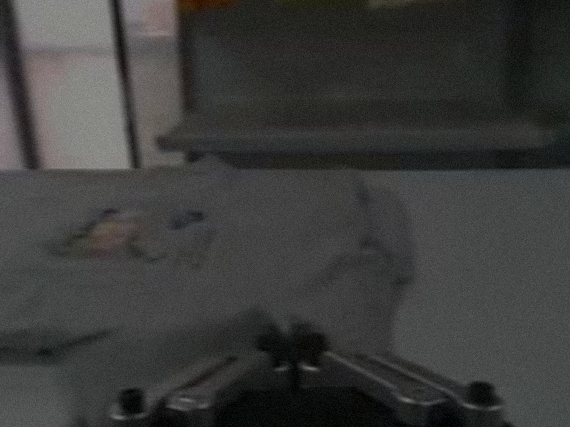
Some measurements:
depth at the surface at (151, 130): 1320 millimeters
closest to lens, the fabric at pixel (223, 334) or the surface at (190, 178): the fabric at pixel (223, 334)
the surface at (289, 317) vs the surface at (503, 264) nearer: the surface at (289, 317)
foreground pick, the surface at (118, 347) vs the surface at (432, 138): the surface at (118, 347)
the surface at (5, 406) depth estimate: 280 millimeters
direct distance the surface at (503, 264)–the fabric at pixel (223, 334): 238 millimeters
